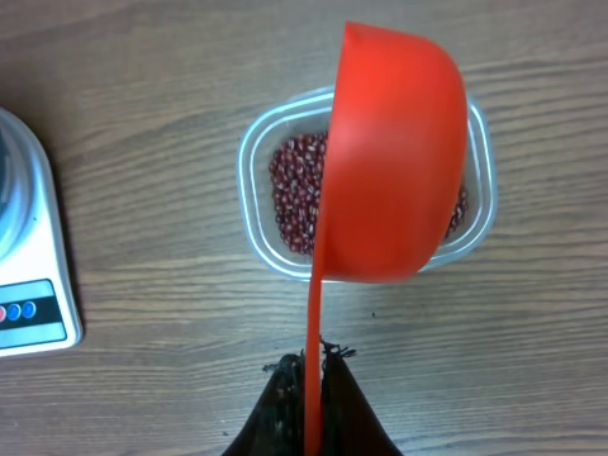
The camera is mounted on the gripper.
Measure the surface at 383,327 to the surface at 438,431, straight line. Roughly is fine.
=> That's roughly 9 centimetres.
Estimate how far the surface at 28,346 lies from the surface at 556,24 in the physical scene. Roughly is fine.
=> The distance is about 50 centimetres.
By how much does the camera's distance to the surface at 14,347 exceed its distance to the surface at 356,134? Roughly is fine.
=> Roughly 27 centimetres farther from the camera.
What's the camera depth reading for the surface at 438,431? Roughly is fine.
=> The depth is 32 centimetres.
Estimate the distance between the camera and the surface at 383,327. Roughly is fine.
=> Its depth is about 33 centimetres.
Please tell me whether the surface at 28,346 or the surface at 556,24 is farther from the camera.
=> I think the surface at 28,346.
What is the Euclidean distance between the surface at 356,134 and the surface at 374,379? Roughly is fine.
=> Looks like 28 centimetres.
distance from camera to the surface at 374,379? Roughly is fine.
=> 33 centimetres.
